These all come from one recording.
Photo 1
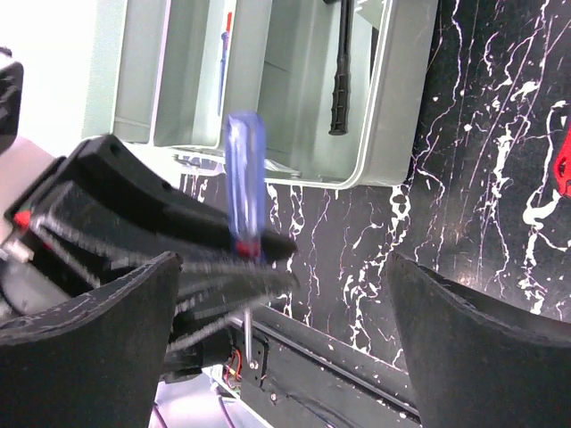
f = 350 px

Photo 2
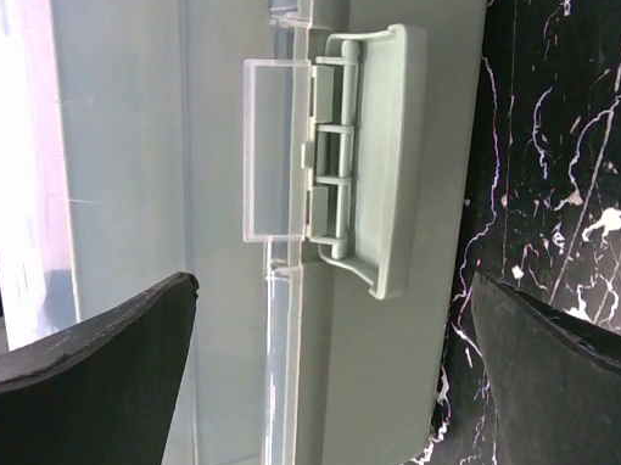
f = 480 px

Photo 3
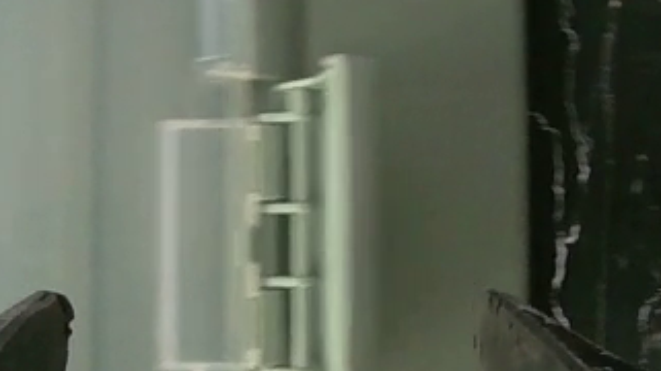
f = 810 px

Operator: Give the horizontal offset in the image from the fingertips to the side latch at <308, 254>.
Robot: right: 8 millimeters
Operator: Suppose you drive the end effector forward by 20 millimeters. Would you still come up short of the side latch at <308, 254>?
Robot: yes
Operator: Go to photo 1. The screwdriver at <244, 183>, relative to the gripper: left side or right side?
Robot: left
